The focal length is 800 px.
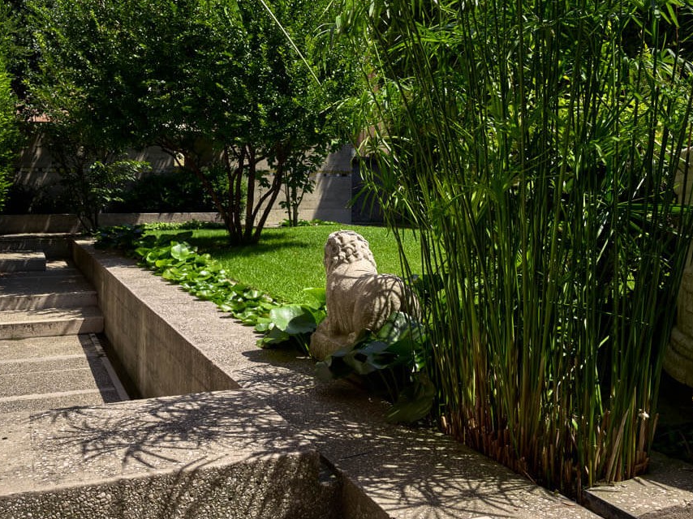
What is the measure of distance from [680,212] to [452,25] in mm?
961

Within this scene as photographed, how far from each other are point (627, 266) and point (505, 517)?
85 cm

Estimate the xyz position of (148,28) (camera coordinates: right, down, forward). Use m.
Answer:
(-2.38, -2.78, 9.83)

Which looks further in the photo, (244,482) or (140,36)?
(140,36)

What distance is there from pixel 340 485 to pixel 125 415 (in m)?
0.92

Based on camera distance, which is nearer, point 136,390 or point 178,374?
point 178,374

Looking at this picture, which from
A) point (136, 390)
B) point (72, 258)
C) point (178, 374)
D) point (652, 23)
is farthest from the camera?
point (72, 258)

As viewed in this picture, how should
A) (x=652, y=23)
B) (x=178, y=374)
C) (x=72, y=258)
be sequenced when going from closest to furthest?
(x=652, y=23) < (x=178, y=374) < (x=72, y=258)

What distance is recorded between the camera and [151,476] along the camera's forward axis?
238 centimetres

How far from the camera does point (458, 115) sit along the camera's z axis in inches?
104

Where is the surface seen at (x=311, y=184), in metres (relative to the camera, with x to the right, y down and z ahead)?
(-0.50, -1.07, 11.49)

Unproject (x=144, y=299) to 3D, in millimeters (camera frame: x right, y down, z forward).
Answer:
(-1658, 332, 6604)

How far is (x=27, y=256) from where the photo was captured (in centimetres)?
1231

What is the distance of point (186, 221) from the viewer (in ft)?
53.7

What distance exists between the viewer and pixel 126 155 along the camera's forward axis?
1683cm

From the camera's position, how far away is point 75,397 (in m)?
6.18

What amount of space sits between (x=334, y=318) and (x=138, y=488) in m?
1.69

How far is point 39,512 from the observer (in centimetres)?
226

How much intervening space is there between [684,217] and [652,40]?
60cm

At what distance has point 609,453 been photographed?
243 cm

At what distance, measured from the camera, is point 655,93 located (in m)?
2.17

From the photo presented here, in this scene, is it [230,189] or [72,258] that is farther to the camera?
[72,258]

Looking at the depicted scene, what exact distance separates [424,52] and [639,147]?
0.72 meters
